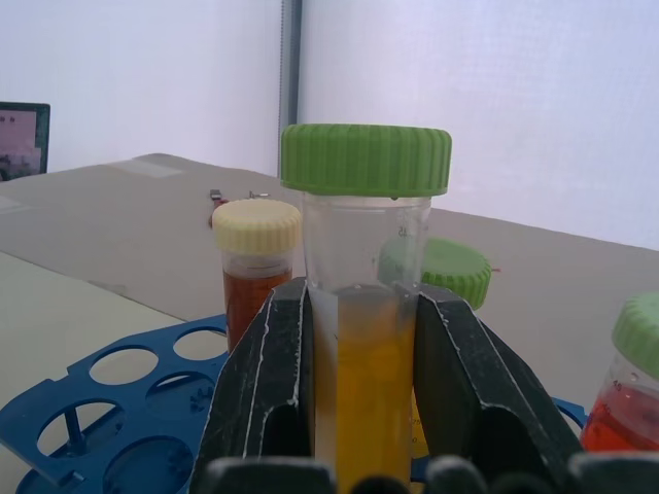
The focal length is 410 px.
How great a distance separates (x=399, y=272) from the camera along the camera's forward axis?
0.249 ft

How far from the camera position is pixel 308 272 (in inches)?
3.24

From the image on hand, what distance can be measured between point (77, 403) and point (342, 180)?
0.148 meters

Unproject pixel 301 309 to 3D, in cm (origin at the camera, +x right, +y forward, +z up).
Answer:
(-0.4, 7.6, -1.2)

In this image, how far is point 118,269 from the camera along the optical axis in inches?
14.10

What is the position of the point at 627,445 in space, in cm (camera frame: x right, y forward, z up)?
(9.2, 12.2, -6.0)

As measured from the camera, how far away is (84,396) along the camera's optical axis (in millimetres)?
156

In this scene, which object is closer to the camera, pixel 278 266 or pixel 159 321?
pixel 278 266

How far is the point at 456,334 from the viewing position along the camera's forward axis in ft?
0.225

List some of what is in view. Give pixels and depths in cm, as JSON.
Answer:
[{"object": "yellow tube", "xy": [368, 340], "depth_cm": 7.8}]

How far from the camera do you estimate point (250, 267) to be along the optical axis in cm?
15.2

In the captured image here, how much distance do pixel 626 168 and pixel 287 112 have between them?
0.686 metres

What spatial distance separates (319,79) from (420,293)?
916 mm

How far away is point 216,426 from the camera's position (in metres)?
0.056

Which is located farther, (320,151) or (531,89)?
(531,89)

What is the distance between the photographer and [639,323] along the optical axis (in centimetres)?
11.1

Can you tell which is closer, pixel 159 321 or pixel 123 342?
pixel 123 342

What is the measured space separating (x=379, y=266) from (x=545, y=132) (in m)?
0.820
